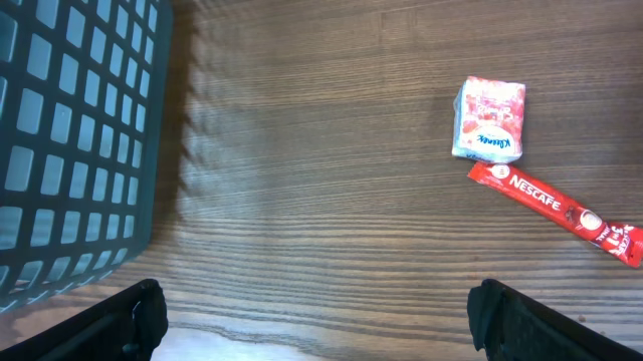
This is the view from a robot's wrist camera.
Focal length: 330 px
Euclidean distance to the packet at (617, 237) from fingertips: 321 mm
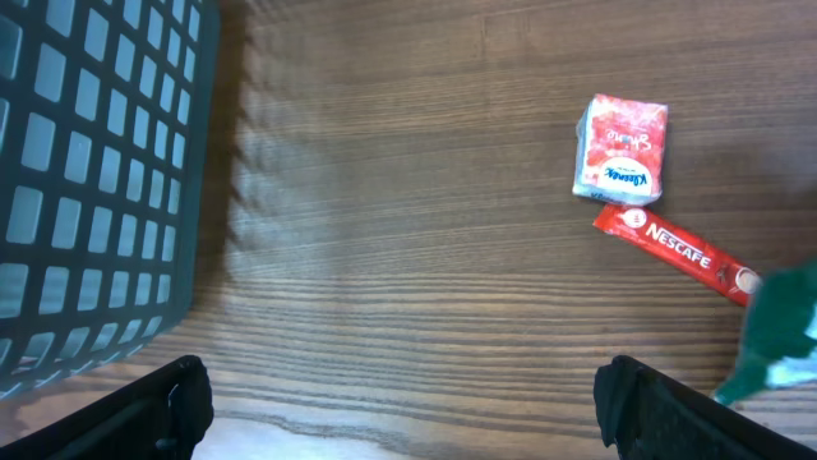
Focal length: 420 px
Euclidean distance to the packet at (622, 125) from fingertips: 281 mm
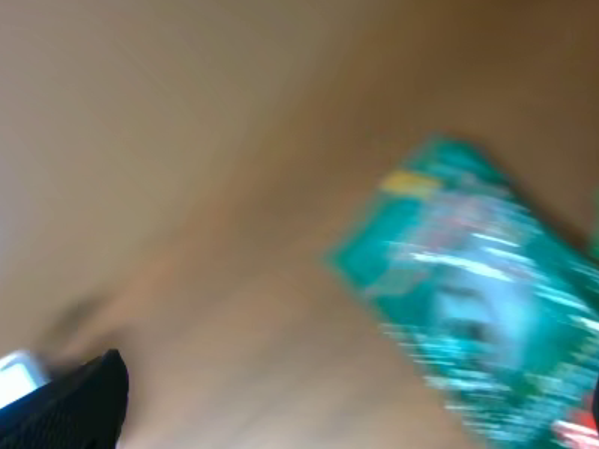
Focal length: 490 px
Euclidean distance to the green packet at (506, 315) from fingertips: 238 mm
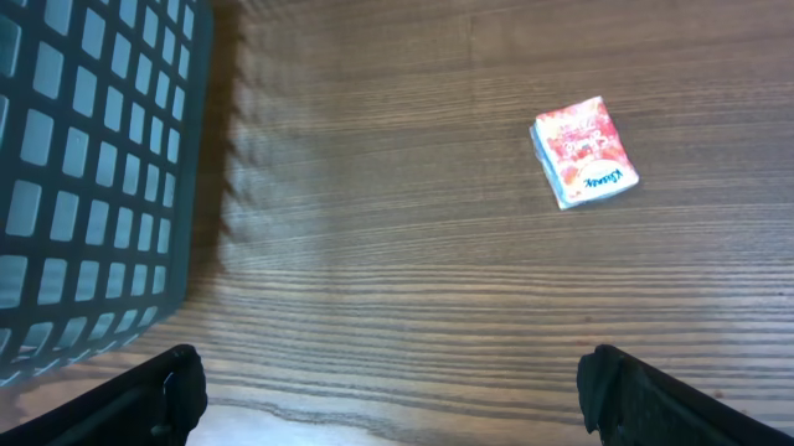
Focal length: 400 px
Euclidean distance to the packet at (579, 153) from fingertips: 261 mm
